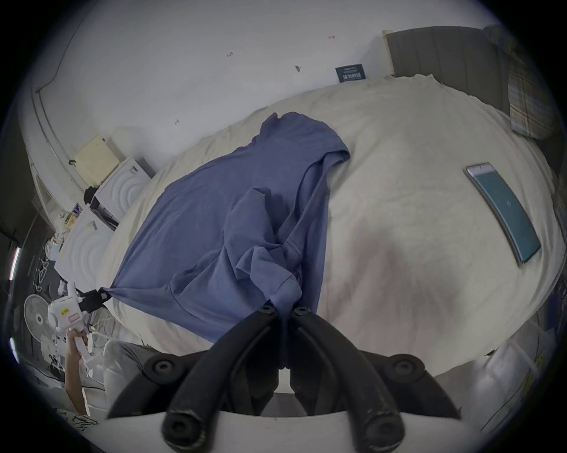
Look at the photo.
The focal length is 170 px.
Question: what depth is the spot at pixel 146,174 at
Use centimeters. Leave out the unit.
Answer: 123.1

Question: what depth is the spot at pixel 176,113 at
Use centimeters. Leave out the unit.
Answer: 92.8

Question: what depth is the spot at pixel 188,97 at
Use centimeters. Leave out the unit.
Answer: 84.3

Question: what depth is the spot at pixel 146,194 at
Use centimeters. Leave out the unit.
Answer: 77.5

Question: what depth is the spot at pixel 200,103 at
Use centimeters. Leave out the unit.
Answer: 89.0

Question: what depth is the spot at pixel 419,191 at
Use centimeters. Leave out the unit.
Answer: 16.1

